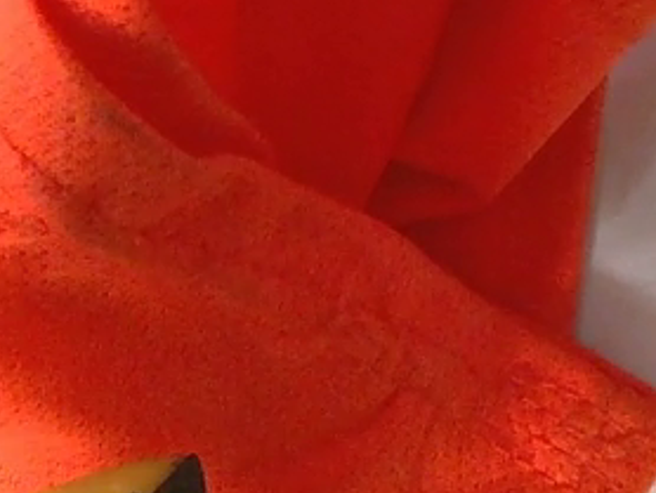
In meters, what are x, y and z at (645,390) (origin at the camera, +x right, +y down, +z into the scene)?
(0.036, 0.016, 0.104)

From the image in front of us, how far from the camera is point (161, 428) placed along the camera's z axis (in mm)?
102

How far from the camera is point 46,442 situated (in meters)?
0.10

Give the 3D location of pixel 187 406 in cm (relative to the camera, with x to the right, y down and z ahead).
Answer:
(-1.4, 1.7, 10.2)

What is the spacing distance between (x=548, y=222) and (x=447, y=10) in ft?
0.09

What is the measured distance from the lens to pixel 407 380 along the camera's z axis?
10.3 centimetres

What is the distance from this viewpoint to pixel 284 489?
0.10m

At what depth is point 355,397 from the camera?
0.10 metres

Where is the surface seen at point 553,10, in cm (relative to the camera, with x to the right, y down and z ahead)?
(2.3, -2.4, 9.1)

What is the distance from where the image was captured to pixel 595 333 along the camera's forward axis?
0.11m

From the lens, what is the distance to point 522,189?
0.11m

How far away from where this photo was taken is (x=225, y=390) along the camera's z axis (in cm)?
10.1

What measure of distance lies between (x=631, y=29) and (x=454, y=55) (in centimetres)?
2.0

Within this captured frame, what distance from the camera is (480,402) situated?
0.10 metres
